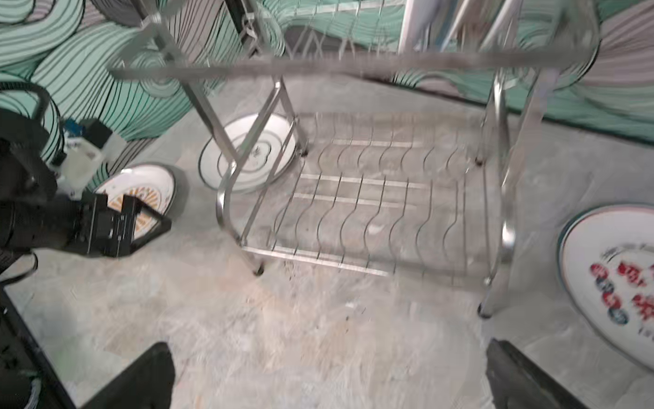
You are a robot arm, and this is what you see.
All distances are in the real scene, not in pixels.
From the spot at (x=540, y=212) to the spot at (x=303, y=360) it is thirty-seven centimetres.
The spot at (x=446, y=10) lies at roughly nineteen centimetres from the camera.
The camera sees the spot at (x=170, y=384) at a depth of ten centimetres.
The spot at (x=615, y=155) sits forty-seven centimetres from the camera.
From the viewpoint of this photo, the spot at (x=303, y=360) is forty centimetres away.
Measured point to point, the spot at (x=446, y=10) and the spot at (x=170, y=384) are twenty-three centimetres apart.
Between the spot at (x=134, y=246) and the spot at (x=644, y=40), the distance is seventy-one centimetres.
